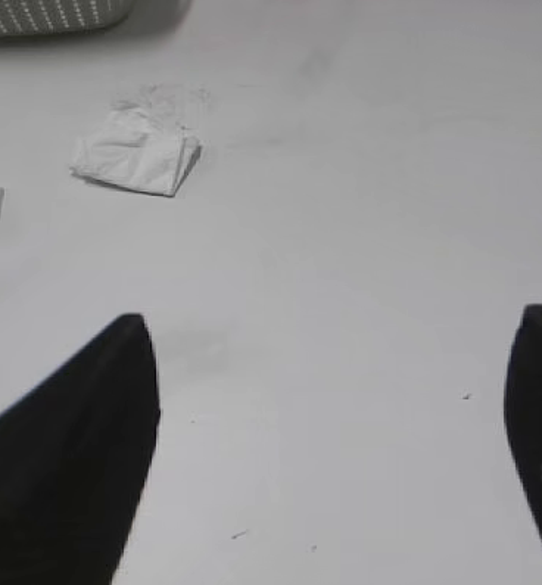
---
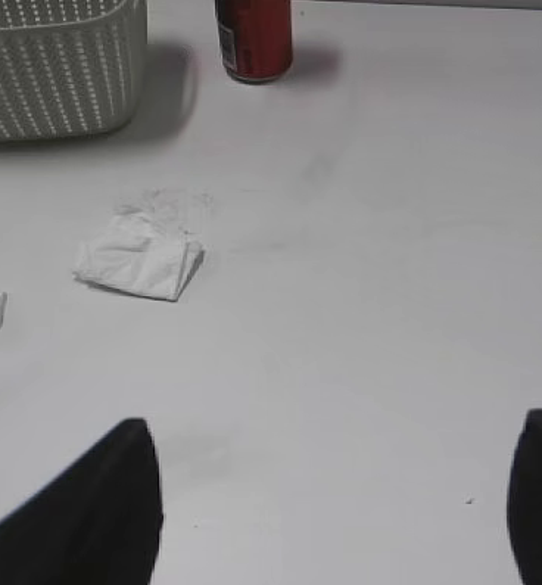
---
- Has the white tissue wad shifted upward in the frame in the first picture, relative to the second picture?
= yes
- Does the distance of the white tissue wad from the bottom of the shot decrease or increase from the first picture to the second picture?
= decrease
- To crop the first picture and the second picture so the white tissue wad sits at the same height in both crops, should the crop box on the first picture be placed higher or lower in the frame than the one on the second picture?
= higher
